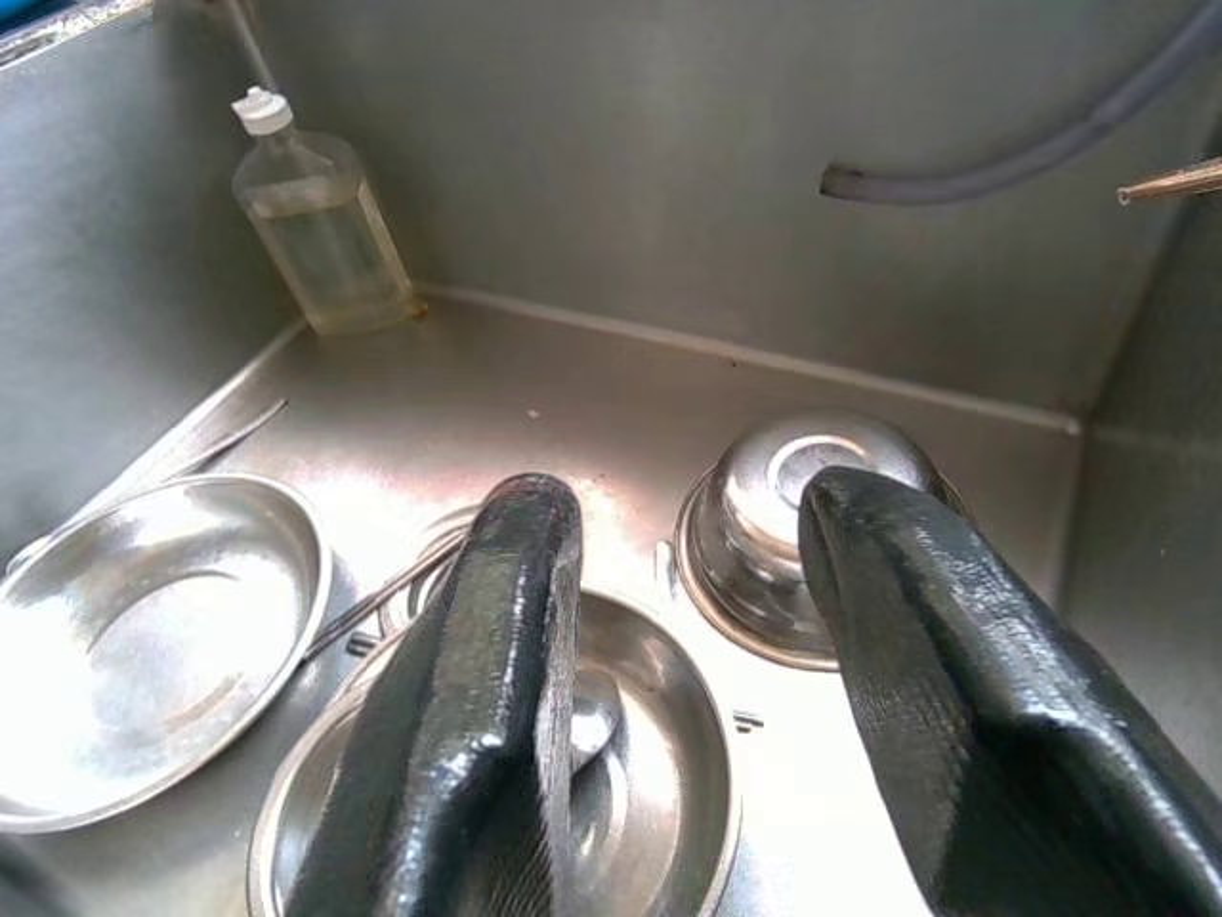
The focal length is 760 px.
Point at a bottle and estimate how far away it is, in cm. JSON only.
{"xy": [321, 222], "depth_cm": 50.4}
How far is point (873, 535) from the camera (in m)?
0.076
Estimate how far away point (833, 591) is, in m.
0.089
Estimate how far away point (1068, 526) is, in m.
0.351
